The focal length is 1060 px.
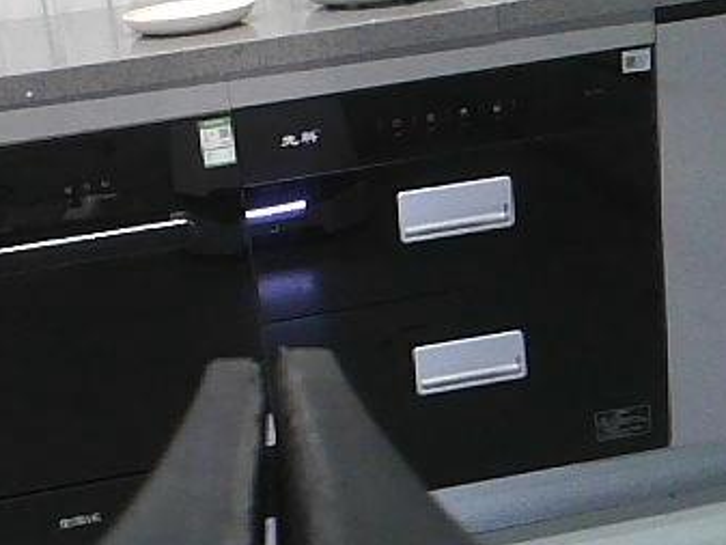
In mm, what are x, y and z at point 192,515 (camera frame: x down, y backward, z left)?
(19, -86, 13)

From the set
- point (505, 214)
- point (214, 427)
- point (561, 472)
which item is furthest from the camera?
point (561, 472)

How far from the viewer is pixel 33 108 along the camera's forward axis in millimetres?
1351

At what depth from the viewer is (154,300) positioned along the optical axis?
1.471m

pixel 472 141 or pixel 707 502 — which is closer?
pixel 472 141

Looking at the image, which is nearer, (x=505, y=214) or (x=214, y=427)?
(x=214, y=427)

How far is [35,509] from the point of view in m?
1.547

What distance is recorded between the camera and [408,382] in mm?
1607

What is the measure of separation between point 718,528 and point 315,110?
0.871 m

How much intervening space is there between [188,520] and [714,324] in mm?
1679

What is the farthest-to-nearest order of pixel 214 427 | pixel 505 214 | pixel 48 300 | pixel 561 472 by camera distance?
pixel 561 472 → pixel 505 214 → pixel 48 300 → pixel 214 427

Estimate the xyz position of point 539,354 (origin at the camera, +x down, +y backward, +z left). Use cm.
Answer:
(11.7, -163.6, -25.7)

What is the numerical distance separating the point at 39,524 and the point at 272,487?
61.17 inches

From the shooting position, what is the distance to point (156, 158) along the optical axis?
1409 millimetres

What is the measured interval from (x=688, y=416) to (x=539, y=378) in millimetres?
250

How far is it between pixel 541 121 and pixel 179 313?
1.867ft

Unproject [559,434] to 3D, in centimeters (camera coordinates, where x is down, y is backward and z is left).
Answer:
(23.9, -169.0, -29.1)

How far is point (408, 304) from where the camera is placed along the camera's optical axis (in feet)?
5.126

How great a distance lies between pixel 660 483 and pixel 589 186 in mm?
507

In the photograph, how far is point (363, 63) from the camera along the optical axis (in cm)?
142.4

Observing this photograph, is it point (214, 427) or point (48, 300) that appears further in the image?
point (48, 300)

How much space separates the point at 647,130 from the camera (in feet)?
5.068

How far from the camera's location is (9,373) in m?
1.462
